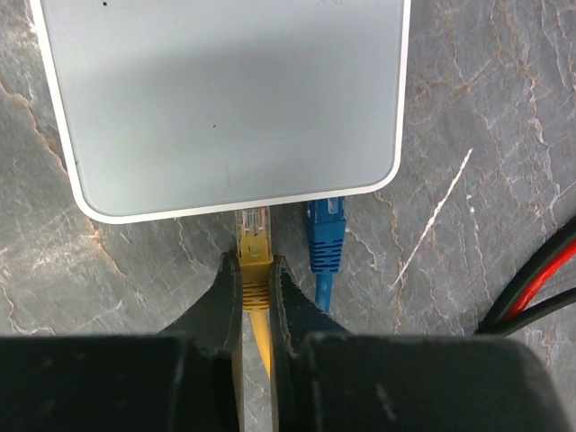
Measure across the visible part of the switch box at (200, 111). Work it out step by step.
Physical size ≈ 9.9 cm
Edge pixels: (56, 111), (402, 111)
Size in pixels = 402 - 56 = 346 px
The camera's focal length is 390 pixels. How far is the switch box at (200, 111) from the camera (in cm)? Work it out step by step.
Distance = focal length · physical size / size in pixels = 390 · 9.9 / 346 = 11.2 cm
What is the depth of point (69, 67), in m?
0.098
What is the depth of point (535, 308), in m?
0.189
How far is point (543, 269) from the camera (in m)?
0.189
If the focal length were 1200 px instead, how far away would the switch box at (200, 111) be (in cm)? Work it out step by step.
Distance = focal length · physical size / size in pixels = 1200 · 9.9 / 346 = 34.3 cm
